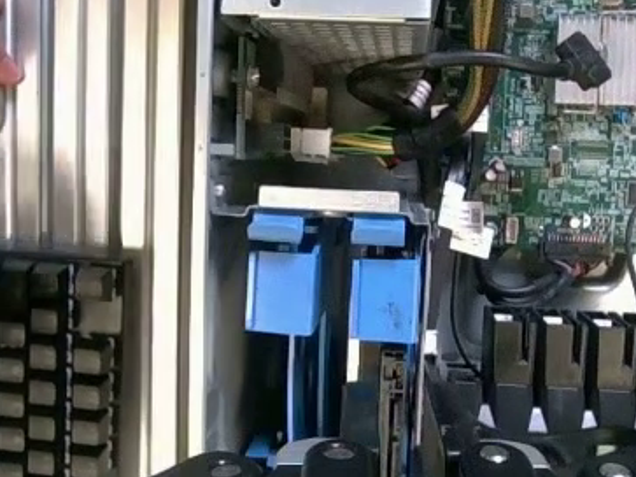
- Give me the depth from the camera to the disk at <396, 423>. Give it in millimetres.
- Estimated at 226 mm.
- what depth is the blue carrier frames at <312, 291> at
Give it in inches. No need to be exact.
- Around 9 in.
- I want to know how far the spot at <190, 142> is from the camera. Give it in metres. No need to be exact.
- Approximately 0.38 m.
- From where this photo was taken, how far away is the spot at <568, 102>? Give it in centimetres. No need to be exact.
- 33 cm.
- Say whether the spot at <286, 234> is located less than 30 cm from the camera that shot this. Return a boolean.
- True
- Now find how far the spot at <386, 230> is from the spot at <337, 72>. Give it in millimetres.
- 153 mm
